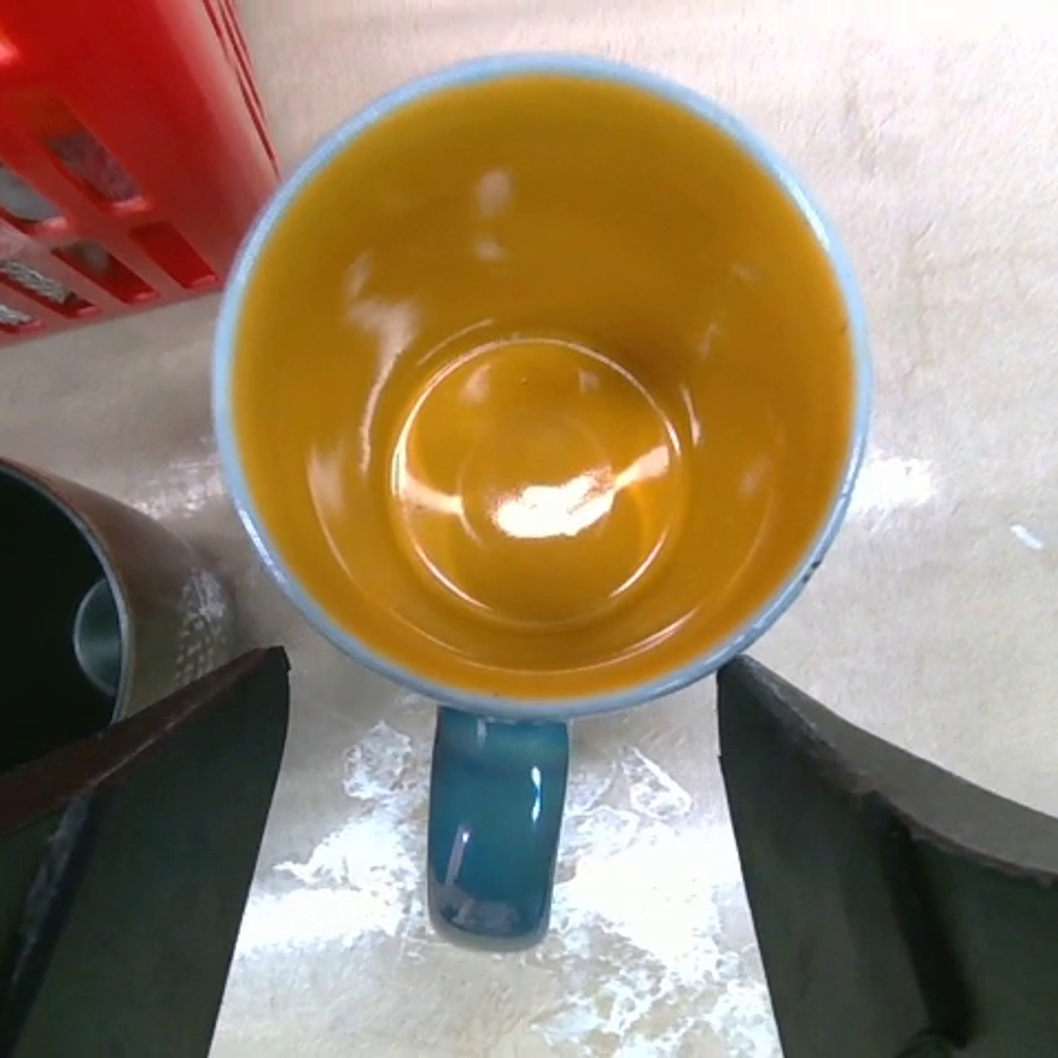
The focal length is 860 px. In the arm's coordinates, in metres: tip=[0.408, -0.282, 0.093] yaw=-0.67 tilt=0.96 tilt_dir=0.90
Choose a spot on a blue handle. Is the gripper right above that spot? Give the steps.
Blue handle: at (497, 770)
Going straight down, the gripper lands at: (500, 677)
Error right in the picture ≈ 0.001 m
Error up in the picture ≈ -0.011 m
Picture right, in the arm's axes = (cos(yaw), sin(yaw)) = (cos(-0.67), sin(-0.67)) = (0.784, -0.621)
Picture up, in the arm's axes = (-sin(yaw), cos(yaw)) = (0.621, 0.784)
Move = error right · picture right + error up · picture up = 0.001 · (0.784, -0.621) + (-0.011) · (0.621, 0.784) = (-0.006, -0.009) m
Target = tip + move = (0.408, -0.282) + (-0.006, -0.009) = (0.402, -0.291) m
Length of the move = √((-0.006)² + (-0.009)²) = 0.011 m
Lined up (within 0.02 m)? 0.011 < 0.02, so yes
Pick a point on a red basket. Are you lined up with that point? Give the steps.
Red basket: at (51, 164)
Going straight down, the gripper lands at: (500, 677)
Error right in the picture ≈ -0.070 m
Error up in the picture ≈ 0.081 m
Picture right, in the arm's axes = (cos(yaw), sin(yaw)) = (cos(-0.67), sin(-0.67)) = (0.784, -0.621)
Picture up, in the arm's axes = (-sin(yaw), cos(yaw)) = (0.621, 0.784)
Move = error right · picture right + error up · picture up = -0.070 · (0.784, -0.621) + 0.081 · (0.621, 0.784) = (-0.005, 0.107) m
Target = tip + move = (0.408, -0.282) + (-0.005, 0.107) = (0.403, -0.175) m
Length of the move = √((-0.005)² + 0.107²) = 0.107 m
Lined up (within 0.02 m)? 0.107 ≥ 0.02, so no
